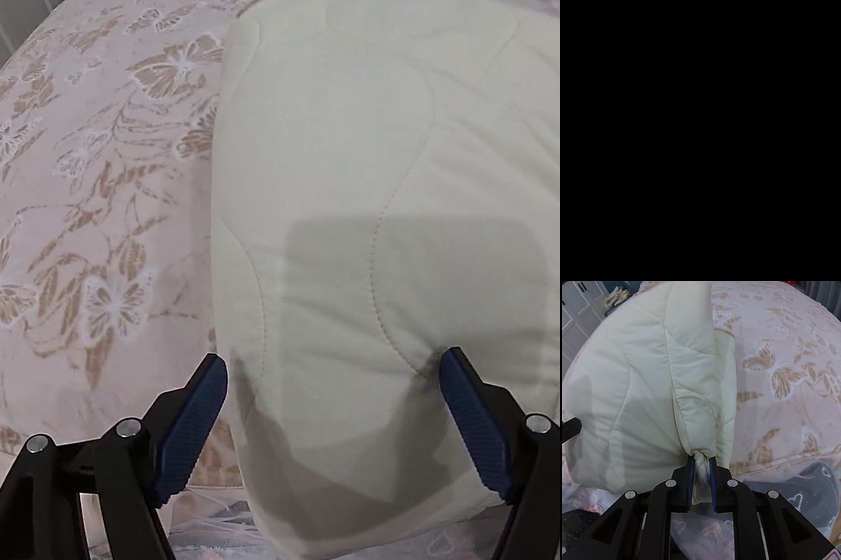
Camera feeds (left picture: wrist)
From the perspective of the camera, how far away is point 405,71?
0.436 feet

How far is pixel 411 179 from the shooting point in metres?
0.122

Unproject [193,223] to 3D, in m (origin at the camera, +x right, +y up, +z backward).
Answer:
(-0.067, 0.042, -0.262)

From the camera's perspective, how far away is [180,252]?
0.254m

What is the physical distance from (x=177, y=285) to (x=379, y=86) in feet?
0.598

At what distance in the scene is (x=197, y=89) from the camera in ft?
1.094

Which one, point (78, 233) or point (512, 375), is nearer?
point (512, 375)

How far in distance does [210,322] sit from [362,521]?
157 mm

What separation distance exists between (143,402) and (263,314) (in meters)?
0.142

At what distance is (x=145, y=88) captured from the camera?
349 mm

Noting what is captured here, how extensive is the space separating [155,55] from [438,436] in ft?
1.632

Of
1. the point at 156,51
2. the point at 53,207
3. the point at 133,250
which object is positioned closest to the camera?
the point at 133,250

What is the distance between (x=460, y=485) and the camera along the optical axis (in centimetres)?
10.2

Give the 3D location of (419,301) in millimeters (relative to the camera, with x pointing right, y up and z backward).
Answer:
(48, -8, -115)

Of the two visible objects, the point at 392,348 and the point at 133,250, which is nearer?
the point at 392,348

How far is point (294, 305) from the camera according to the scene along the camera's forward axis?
4.90 inches

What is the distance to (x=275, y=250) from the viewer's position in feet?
0.427

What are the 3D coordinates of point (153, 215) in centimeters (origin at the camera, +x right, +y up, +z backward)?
(-10.4, 5.0, -27.0)

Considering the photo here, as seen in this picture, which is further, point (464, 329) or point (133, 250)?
point (133, 250)

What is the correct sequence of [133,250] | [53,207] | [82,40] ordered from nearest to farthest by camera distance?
[133,250] < [53,207] < [82,40]

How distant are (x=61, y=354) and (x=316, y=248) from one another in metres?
0.223

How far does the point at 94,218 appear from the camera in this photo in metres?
0.277

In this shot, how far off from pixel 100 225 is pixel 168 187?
0.069 m
